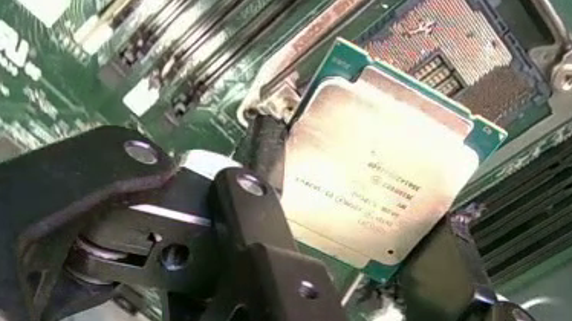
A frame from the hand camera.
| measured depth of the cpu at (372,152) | 13.8 centimetres |
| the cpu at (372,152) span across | 4.3 centimetres |
